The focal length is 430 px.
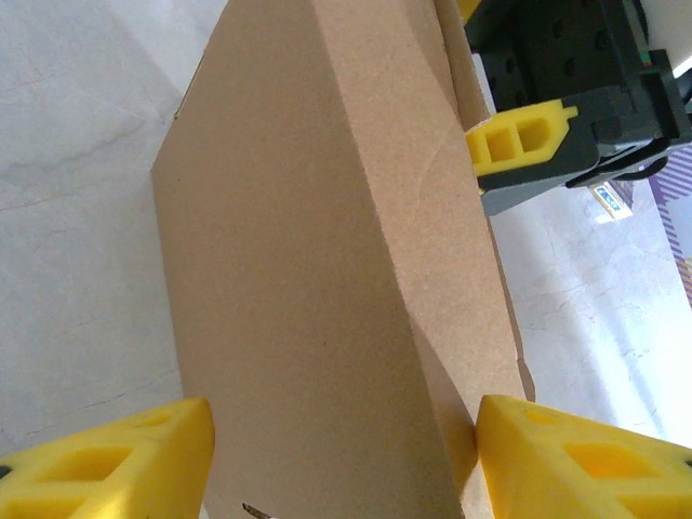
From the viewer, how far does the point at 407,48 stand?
109 millimetres

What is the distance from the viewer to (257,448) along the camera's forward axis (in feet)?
0.45

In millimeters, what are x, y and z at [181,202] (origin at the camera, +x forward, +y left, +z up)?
(175, 66, 24)

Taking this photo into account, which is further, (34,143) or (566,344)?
(566,344)

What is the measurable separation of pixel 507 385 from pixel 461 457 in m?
0.03

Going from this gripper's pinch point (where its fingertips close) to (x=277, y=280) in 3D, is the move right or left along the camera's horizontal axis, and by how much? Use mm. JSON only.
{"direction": "left", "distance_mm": 18}

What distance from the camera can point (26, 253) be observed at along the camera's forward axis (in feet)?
0.57

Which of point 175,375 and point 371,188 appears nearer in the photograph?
point 371,188

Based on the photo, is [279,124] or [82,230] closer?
[279,124]

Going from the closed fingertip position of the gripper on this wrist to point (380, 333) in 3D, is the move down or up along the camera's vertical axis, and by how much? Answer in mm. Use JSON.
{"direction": "up", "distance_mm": 20}

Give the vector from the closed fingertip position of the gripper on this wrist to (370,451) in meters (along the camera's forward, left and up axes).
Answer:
(0.001, -0.006, -0.007)

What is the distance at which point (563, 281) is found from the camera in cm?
39.8

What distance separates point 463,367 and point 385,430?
22 mm

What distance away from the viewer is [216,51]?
13.2 cm

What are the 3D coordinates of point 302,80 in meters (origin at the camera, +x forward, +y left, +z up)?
(0.100, 0.009, 0.043)

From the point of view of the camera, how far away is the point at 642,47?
141 millimetres

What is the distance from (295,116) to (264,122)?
15mm

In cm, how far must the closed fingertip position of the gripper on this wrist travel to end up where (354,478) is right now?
1.7

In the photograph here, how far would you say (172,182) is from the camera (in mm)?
182

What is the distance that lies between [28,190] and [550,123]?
0.21 meters

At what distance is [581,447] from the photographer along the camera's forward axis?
0.07 m

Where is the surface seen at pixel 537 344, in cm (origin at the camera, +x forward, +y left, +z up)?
(35.1, -16.5, -6.9)

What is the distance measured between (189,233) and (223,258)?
0.110ft

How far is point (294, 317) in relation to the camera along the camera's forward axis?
4.45 inches

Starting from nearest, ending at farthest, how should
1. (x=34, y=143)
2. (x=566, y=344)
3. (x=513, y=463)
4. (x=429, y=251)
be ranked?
(x=513, y=463)
(x=429, y=251)
(x=34, y=143)
(x=566, y=344)

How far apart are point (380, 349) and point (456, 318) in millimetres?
21

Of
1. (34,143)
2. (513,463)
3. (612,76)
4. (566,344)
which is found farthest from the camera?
(566,344)
